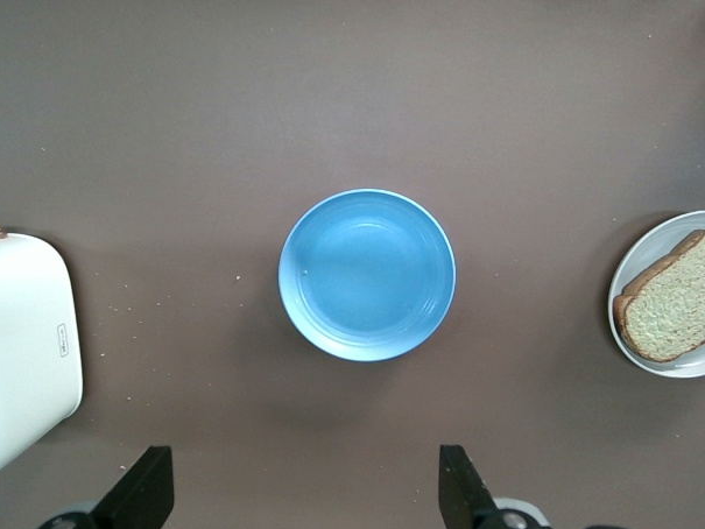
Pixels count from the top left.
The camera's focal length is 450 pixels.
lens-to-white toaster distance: 44.0 cm
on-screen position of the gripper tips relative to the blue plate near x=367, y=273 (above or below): below
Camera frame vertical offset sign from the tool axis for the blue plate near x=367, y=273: up
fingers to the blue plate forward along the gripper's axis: 36.8 cm
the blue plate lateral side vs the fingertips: right
